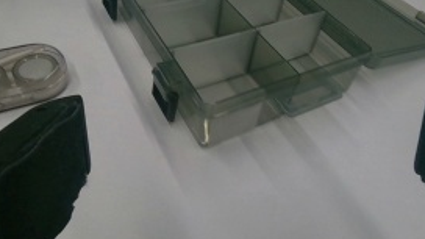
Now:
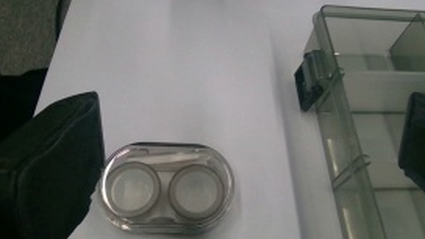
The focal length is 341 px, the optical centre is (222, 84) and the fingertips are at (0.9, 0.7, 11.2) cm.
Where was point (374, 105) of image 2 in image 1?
out of view
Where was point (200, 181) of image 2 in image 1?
[37, 63]
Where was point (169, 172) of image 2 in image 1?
[10, 64]
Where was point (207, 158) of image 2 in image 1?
[39, 49]
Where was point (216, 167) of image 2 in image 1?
[48, 53]
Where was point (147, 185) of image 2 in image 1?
out of view
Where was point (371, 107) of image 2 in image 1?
[157, 1]
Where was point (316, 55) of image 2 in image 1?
out of view
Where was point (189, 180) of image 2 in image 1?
[28, 64]
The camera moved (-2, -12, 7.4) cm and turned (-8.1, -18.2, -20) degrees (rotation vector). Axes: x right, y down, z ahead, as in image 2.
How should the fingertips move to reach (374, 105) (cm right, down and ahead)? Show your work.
Match in image 1: out of view, so can't triangulate
Depth by eye ≈ 20.6 cm
Right of the camera = (x - centre x) × depth / focal length = (374 - 222) × 20.6 / 341 = 9.2 cm
Down from the camera = (y - centre y) × depth / focal length = (105 - 84) × 20.6 / 341 = 1.3 cm
Offset = (right, down, depth) - fingertips = (9.2, 1.3, 20.6) - (0.9, 0.7, 11.2) = (8.3, 0.6, 9.4) cm
Between the fingers? no
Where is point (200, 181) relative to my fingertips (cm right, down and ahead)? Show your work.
Match in image 1: (37, 63)
Lens distortion: small
Corrected for the turn = (37, 63) rotated by (8.1, 18.2, 20) degrees = (179, -21)
Disparity in y = -21 - 181 = -202 px
Pixels from centre = -21 - 84 = -105 px
Depth = (focal length × move down - pixels from centre × move ahead) / disparity = (341 × (-12) - (-105) × 7.4) / (-202) = (-4092 - (-777)) / (-202) = -3315 / (-202) = 16.4 cm
Right of the camera = (x - centre x) × depth / focal length = (200 - 222) × 16.4 / 341 = -1.1 cm
Down from the camera = (y - centre y) × depth / focal length = (181 - 84) × 16.4 / 341 = 4.7 cm
Offset = (right, down, depth) - fingertips = (-1.1, 4.7, 16.4) - (0.9, 0.7, 11.2) = (-2.0, 4.0, 5.2) cm
Between the fingers? no
